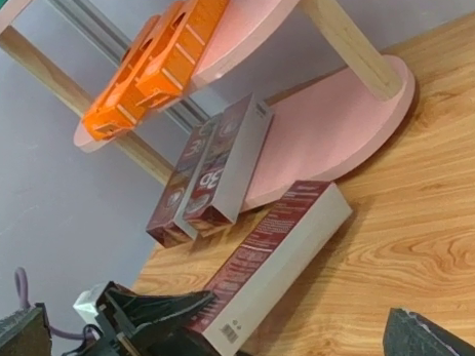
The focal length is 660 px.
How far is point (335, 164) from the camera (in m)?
0.693
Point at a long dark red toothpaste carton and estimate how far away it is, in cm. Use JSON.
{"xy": [268, 262], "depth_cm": 60.9}
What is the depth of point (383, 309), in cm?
55.2
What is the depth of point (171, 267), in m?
0.890
